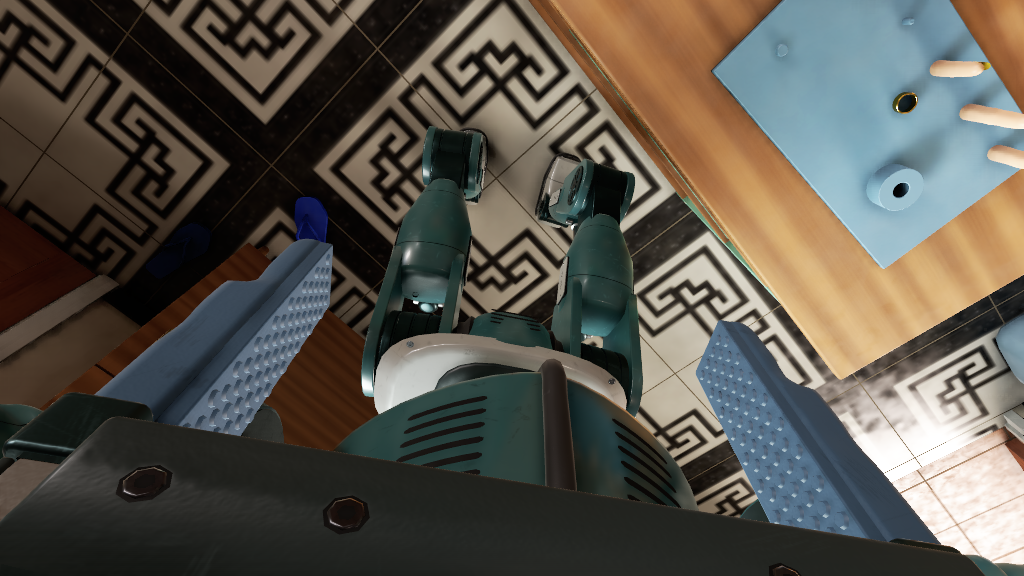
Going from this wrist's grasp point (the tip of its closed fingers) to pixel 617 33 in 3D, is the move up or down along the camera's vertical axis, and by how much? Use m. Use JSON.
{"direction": "up", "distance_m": 0.273}

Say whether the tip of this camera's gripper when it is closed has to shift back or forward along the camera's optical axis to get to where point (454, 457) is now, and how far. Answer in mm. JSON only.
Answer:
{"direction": "forward", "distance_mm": 142}

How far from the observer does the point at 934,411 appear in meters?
1.764

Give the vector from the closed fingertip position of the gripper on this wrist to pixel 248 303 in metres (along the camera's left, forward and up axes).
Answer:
(0.058, -0.045, 0.004)

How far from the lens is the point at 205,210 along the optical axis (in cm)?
147.9

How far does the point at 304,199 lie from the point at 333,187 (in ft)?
0.286

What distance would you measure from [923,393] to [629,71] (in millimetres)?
1795

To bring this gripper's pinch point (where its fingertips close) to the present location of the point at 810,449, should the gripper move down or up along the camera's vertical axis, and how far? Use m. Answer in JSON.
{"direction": "down", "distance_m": 0.026}

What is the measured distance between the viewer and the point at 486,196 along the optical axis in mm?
1451

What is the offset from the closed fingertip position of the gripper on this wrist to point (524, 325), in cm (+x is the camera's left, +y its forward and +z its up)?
(-1.2, 50.6, -4.0)

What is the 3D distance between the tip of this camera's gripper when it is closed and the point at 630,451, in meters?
0.210

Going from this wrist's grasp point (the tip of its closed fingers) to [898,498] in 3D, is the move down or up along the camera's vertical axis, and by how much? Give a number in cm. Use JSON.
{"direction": "down", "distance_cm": 3.2}

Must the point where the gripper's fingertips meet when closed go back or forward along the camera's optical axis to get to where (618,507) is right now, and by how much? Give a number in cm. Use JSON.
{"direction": "back", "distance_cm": 8.8}

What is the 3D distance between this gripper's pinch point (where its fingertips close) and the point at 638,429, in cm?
23.9

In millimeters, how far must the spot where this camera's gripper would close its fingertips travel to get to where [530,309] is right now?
1458

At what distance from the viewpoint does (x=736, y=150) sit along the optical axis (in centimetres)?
60.1

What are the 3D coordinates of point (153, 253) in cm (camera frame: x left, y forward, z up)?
(105.4, 154.0, 10.1)

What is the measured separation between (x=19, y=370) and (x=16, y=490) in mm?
1646

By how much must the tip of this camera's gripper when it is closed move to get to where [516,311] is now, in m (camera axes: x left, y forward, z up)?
(-0.010, 1.460, -0.065)

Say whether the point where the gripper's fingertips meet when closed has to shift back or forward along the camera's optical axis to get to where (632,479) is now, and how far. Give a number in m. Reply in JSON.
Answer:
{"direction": "forward", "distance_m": 0.152}
